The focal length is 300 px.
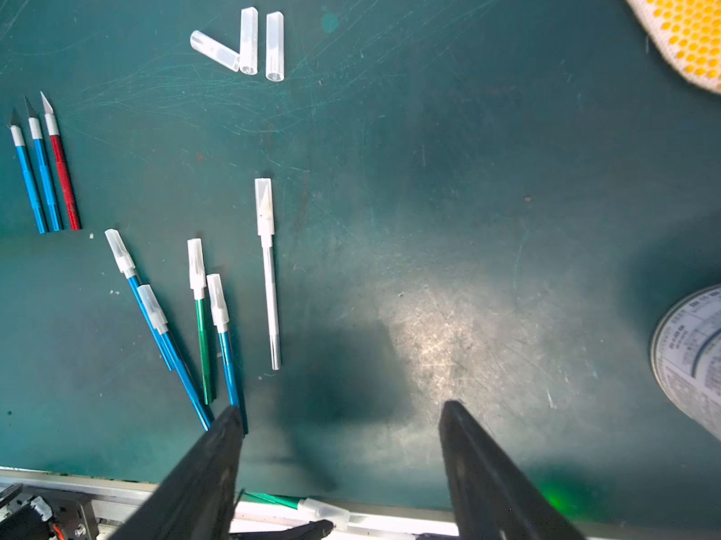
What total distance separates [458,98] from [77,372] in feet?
1.537

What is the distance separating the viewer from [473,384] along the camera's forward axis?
21.1cm

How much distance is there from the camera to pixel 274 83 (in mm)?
212

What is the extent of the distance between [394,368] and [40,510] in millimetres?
508

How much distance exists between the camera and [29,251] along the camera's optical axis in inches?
12.91

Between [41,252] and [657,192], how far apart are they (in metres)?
0.545

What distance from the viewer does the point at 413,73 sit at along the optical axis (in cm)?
18.7

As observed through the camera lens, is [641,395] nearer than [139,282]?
Yes

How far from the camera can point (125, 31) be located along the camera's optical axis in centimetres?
24.0

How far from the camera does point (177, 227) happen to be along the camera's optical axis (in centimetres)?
25.9

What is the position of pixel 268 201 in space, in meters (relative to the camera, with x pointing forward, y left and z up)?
(0.224, 0.071, 0.049)

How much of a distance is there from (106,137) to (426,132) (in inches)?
11.71

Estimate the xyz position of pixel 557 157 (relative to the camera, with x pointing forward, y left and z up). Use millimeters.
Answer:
(176, -108, 59)

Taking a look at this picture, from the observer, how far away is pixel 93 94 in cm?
26.2

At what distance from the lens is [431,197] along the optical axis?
7.76 inches

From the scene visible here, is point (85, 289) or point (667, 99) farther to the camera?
point (85, 289)

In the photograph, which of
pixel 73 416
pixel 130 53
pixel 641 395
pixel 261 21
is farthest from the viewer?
pixel 73 416

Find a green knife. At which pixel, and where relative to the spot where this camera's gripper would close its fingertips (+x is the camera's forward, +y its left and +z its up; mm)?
(277, 500), offset (176, 67, -144)
